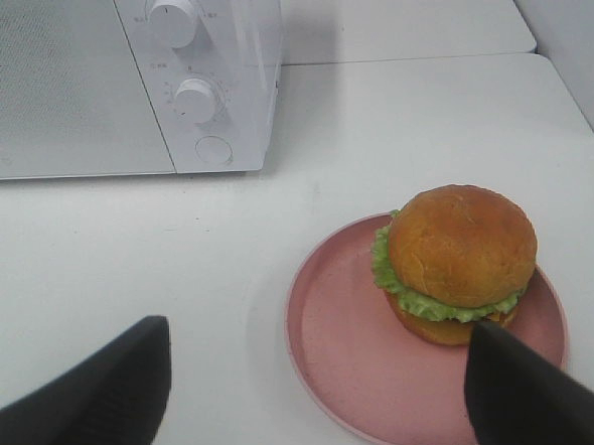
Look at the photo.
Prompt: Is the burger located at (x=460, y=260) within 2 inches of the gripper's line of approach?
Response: No

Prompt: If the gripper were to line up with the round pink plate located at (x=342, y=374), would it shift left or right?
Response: My answer: right.

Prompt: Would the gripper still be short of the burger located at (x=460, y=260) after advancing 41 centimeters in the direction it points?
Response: No

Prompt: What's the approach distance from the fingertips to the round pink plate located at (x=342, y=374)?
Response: The round pink plate located at (x=342, y=374): 20.9 centimeters.

